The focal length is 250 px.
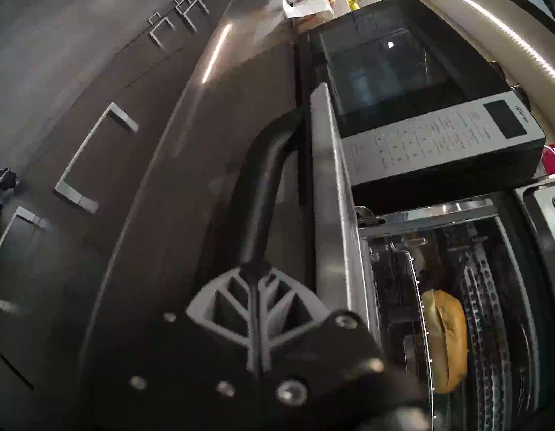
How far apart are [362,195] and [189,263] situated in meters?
0.239

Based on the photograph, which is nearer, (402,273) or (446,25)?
(402,273)

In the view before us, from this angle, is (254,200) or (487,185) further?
(487,185)

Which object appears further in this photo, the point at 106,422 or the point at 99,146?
the point at 99,146

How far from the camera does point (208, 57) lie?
196mm

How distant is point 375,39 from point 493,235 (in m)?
0.395

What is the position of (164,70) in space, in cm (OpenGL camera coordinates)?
(-13.3, 17.1, -26.5)

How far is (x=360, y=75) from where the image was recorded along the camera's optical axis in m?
0.399

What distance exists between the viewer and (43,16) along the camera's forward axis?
26.47 inches

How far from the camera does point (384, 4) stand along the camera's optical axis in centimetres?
48.1

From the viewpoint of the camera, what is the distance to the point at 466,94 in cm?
28.9

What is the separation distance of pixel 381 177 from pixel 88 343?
30.0 cm

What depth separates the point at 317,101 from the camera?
0.503ft

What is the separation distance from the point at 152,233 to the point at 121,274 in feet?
0.080

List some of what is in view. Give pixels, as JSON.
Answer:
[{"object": "black bar handle", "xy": [263, 197]}]

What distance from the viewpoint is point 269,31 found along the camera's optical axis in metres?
0.403

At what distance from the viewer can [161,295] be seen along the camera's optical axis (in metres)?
0.112

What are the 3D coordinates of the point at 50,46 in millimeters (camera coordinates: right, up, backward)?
(-895, 664, -721)
